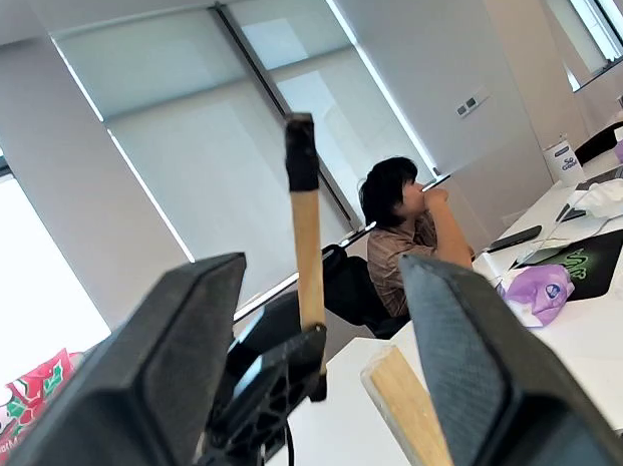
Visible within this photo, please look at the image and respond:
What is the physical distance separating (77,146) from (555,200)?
6.904ft

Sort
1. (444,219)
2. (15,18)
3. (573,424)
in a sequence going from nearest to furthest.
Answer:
(573,424) → (444,219) → (15,18)

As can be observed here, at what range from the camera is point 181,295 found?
0.067 meters

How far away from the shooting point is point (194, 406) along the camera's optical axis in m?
0.070

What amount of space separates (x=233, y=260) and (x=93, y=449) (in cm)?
5.2

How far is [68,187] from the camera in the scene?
1.491 m

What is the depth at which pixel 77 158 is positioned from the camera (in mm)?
1532

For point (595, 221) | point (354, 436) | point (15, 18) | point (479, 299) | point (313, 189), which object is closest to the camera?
point (479, 299)

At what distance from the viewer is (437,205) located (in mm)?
1055

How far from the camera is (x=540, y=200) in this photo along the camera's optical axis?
1.202m

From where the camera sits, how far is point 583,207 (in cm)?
77.7

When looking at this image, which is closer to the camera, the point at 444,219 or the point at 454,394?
the point at 454,394

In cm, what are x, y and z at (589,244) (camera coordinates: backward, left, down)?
(-68.6, -63.2, 2.6)

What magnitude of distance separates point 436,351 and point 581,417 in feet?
0.111

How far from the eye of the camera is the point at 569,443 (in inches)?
1.78

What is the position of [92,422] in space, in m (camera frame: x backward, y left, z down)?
(-0.050, 0.037, 0.032)

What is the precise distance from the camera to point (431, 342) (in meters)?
0.079

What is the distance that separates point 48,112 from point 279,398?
1994 mm

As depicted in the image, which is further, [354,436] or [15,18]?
[15,18]

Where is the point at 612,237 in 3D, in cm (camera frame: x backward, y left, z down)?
(-65.5, -65.7, 0.9)

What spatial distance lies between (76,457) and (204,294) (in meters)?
0.036

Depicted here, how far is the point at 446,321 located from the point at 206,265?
6.2cm

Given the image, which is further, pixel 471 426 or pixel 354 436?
pixel 354 436
